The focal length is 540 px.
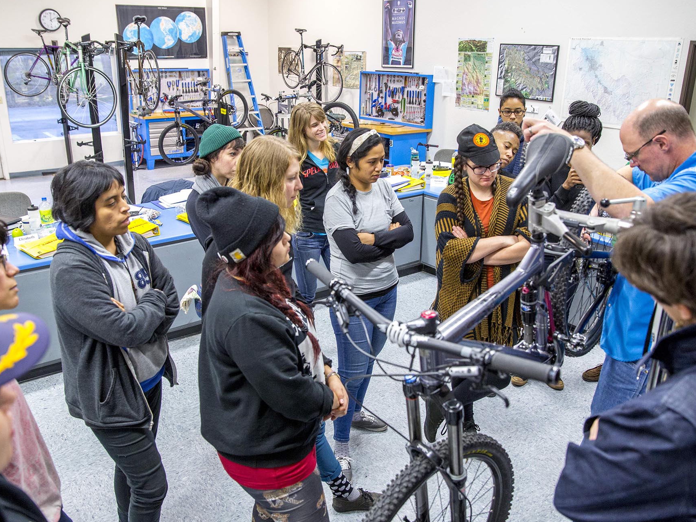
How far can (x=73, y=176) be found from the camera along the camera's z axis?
173cm

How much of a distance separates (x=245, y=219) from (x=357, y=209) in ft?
4.02

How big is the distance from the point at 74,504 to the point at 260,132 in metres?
7.37

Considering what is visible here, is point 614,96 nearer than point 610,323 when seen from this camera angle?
No

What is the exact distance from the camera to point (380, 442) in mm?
2754

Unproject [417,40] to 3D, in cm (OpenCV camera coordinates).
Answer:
(97, -310, 751)

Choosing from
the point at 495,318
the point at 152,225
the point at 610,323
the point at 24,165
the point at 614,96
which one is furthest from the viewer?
the point at 24,165

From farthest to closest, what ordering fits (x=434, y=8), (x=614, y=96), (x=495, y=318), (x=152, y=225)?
1. (x=434, y=8)
2. (x=614, y=96)
3. (x=152, y=225)
4. (x=495, y=318)

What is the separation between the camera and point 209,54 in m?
10.1

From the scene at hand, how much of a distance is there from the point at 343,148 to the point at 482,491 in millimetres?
1599

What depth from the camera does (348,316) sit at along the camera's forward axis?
1.39 m

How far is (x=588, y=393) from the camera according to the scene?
321 cm

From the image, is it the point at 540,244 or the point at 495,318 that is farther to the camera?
the point at 495,318

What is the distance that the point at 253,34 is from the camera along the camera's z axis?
419 inches

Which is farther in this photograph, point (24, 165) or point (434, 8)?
point (24, 165)

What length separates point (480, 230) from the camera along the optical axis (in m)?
2.33

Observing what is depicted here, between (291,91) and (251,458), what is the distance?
390 inches

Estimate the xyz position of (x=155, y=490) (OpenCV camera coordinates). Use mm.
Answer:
(-650, 774, 1814)

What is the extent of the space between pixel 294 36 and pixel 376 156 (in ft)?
28.1

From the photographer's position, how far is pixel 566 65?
19.1 feet

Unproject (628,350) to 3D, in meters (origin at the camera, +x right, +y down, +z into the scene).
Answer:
(0.88, 0.28, 1.72)

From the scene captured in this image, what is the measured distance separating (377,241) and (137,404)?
1.24 m

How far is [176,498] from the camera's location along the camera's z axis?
2411 millimetres
